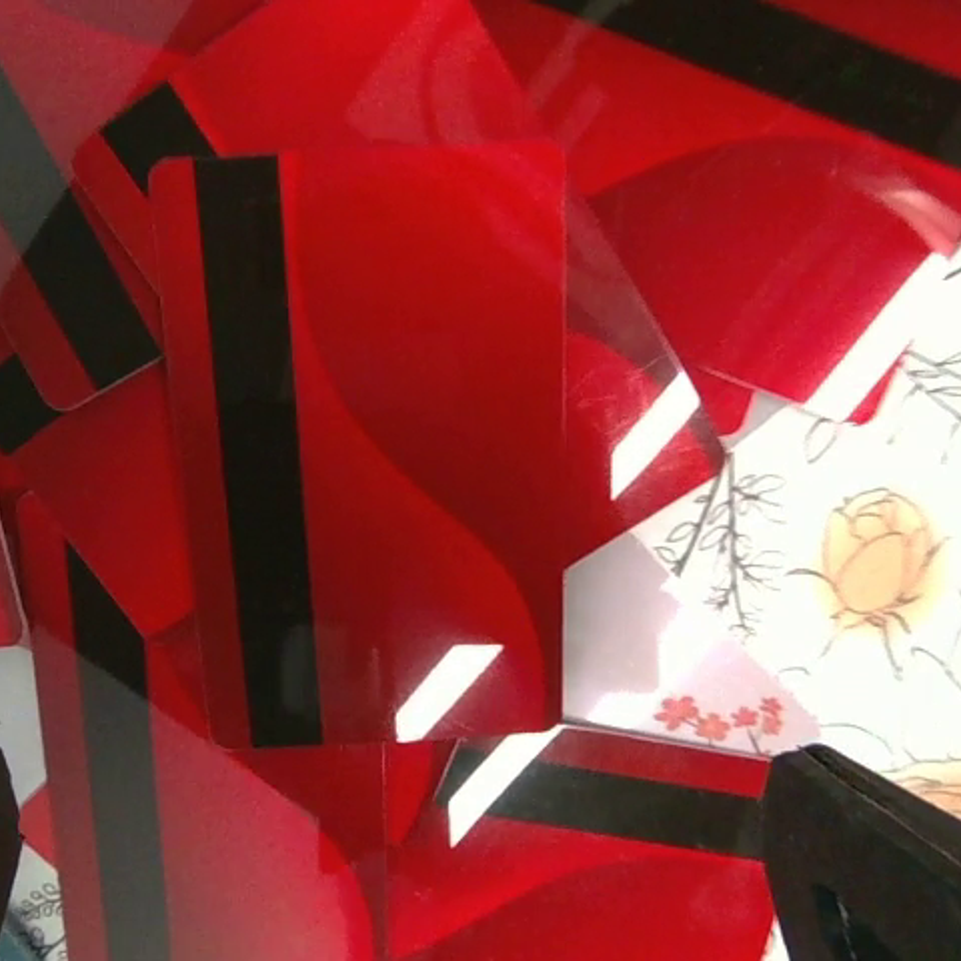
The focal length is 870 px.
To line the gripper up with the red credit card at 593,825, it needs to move 33 mm to the right.
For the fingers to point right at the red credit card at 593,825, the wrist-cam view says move down.
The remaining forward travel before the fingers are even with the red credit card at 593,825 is 30 mm.
